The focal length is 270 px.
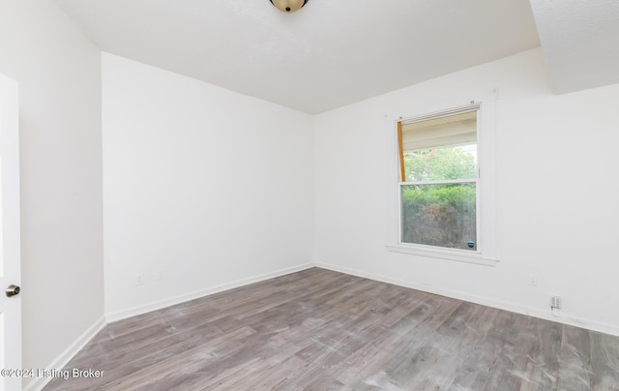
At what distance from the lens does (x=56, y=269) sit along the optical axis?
2.04m

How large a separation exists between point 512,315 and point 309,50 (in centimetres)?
358

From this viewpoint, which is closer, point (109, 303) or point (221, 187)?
point (109, 303)

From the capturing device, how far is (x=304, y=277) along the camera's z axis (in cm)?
438

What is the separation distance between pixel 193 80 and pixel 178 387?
3313 millimetres

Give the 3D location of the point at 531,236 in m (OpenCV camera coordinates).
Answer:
(2.41, 0.45, 2.88)

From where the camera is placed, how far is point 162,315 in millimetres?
2930

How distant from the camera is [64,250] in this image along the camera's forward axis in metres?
2.14

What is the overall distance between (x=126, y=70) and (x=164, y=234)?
1898 millimetres

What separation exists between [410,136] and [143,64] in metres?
3.57

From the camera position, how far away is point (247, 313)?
3.01 m

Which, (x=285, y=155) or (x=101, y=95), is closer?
(x=101, y=95)

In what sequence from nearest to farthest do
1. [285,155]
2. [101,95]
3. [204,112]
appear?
1. [101,95]
2. [204,112]
3. [285,155]

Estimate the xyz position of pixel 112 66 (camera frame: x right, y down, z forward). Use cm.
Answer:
(-211, -138, 284)

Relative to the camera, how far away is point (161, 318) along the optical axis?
2859mm

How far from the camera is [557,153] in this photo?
274 cm

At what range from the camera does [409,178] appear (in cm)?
393

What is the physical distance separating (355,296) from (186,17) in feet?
11.6

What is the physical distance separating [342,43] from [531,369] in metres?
3.21

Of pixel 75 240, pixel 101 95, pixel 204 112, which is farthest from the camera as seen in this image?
pixel 204 112

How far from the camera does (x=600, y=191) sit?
2.54 m

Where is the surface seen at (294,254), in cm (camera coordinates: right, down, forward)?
(-27, 104, 473)

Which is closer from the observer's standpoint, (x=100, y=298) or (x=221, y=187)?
(x=100, y=298)
